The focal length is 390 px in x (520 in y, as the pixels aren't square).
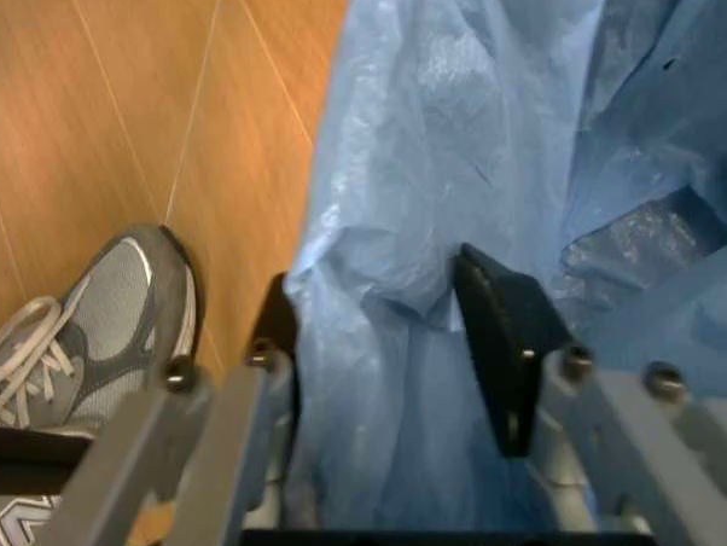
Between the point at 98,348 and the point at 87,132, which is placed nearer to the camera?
the point at 98,348

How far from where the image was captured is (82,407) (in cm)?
25.8

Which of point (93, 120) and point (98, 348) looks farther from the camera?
point (93, 120)

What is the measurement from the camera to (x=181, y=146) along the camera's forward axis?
33.6 cm

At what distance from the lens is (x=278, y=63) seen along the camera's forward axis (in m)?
0.328

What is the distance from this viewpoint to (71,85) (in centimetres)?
36.0

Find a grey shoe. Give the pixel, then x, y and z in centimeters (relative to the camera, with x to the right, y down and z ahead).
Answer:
[87, 335], at (-18.9, 3.2, 26.7)

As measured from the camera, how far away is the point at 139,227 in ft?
0.937

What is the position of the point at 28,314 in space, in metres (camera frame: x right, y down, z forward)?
(-0.224, 0.021, 0.261)

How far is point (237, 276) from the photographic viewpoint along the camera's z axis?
1.041 feet

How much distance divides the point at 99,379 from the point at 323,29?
0.856 ft

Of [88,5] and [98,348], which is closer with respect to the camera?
[98,348]

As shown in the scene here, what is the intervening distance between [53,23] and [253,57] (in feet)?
0.680

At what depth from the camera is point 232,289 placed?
1.040 feet

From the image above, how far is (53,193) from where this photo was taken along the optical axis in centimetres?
35.2

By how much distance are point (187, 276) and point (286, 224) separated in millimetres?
81

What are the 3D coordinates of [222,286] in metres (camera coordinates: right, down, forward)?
(-0.114, 0.008, 0.318)

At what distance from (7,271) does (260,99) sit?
259 millimetres
